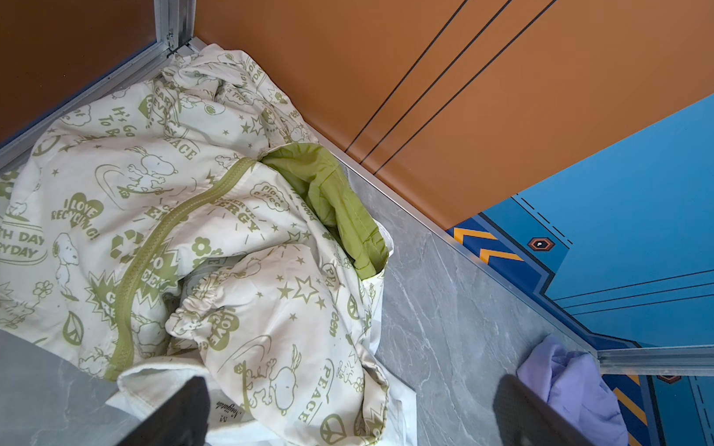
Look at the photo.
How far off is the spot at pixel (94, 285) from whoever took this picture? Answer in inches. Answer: 10.4 in
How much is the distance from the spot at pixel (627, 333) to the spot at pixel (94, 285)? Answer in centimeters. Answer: 101.4 cm
